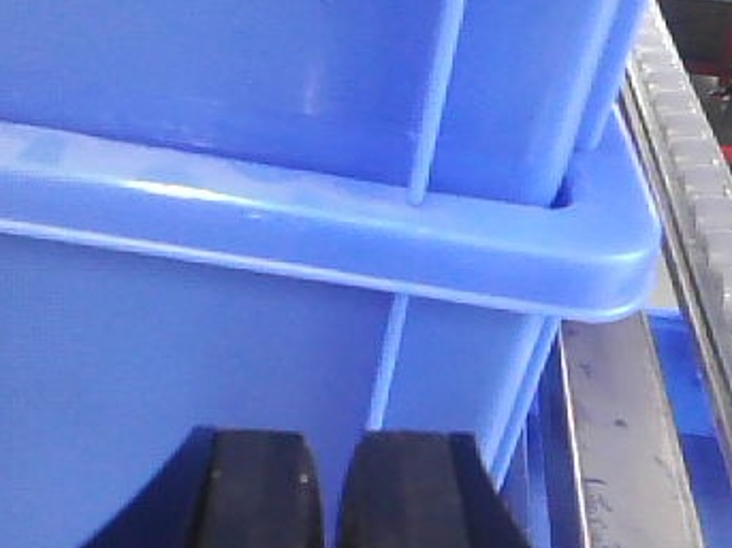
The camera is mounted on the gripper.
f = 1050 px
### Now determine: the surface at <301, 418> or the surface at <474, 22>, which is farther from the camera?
Of the surface at <301, 418> and the surface at <474, 22>, the more distant from the viewpoint is the surface at <301, 418>.

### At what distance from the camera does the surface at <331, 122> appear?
In camera coordinates, the surface at <331, 122> has a depth of 20.9 centimetres.

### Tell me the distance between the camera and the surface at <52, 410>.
The distance between the lens and the surface at <52, 410> is 24.8 centimetres.

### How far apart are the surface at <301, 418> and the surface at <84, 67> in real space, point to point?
In the real scene, the surface at <301, 418> and the surface at <84, 67> are separated by 9.5 centimetres, point to point.

